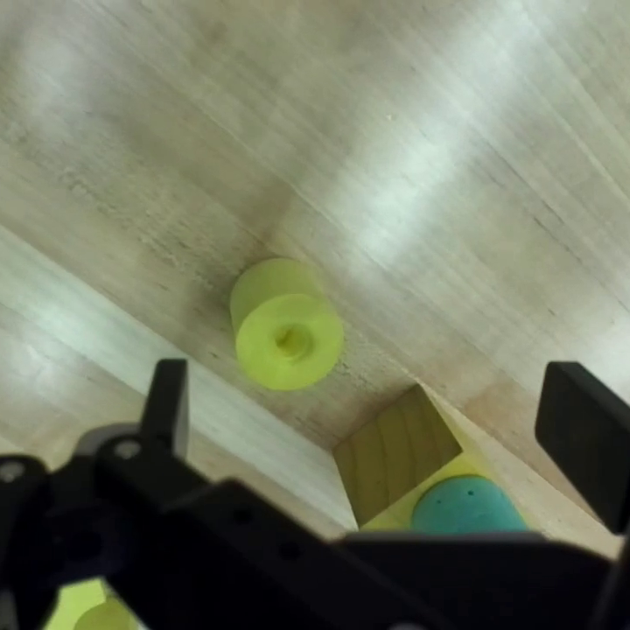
Query: How wide is the yellow cylinder at (288,331), for grasping purposes? In mm, please. Reply in plain English.
Result: 36 millimetres
